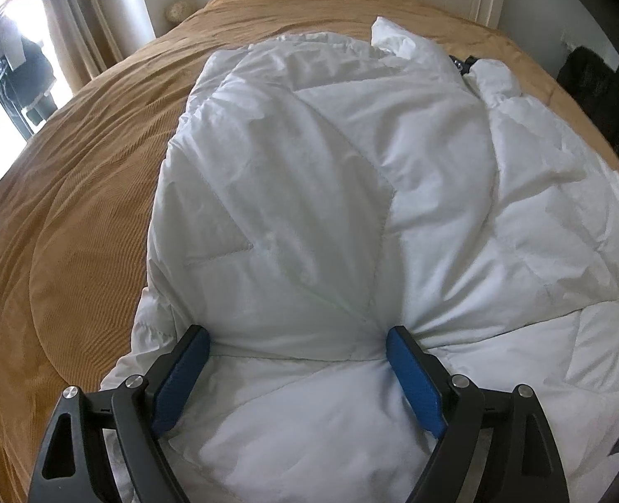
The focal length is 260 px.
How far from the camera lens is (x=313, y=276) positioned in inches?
4.03

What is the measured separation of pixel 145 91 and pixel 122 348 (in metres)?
0.29

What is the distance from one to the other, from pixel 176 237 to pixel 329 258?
6.6cm

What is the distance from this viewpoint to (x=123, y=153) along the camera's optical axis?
0.574 feet

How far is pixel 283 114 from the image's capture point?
0.383 feet

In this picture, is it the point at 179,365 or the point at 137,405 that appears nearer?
the point at 137,405

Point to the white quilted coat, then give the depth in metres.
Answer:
[324, 197], 0.107 metres

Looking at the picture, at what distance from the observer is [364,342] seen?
0.11m

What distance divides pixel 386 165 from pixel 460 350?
0.09 metres

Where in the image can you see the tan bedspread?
(75,188)

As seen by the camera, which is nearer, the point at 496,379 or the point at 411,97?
the point at 496,379

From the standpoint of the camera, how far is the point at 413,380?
0.250 ft

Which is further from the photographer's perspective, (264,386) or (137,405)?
(264,386)

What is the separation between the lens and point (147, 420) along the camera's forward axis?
4.8 centimetres

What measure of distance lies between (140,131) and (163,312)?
19.4 centimetres

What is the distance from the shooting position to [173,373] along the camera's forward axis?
2.70 inches

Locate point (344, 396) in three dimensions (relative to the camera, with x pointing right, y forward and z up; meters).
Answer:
(0.014, 0.091, -0.057)

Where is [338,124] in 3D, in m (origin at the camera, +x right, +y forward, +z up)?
(0.015, 0.121, 0.065)

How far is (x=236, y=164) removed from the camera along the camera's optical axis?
0.350 feet
